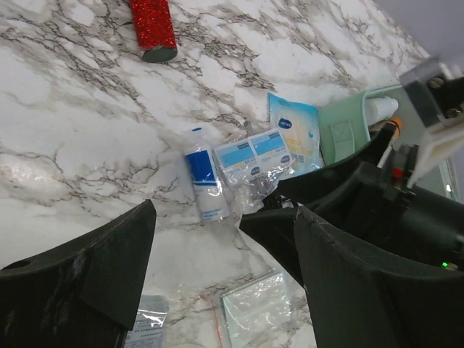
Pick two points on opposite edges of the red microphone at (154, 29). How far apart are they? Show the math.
Physical span ~ 3.8 cm
Edge pixels: (135, 33), (171, 26)
Span in the image = sqrt((171 - 135)**2 + (33 - 26)**2) = 37 px
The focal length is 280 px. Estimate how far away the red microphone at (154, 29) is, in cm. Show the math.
Distance = focal length * physical span / span in the image = 280 * 3.8 / 37 = 28.8 cm
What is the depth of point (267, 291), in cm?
35.9
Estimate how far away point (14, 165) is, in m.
0.23
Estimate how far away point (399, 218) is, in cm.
17.2
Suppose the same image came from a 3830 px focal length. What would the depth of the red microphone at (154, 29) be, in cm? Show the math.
Distance = focal length * physical span / span in the image = 3830 * 3.8 / 37 = 393.4 cm
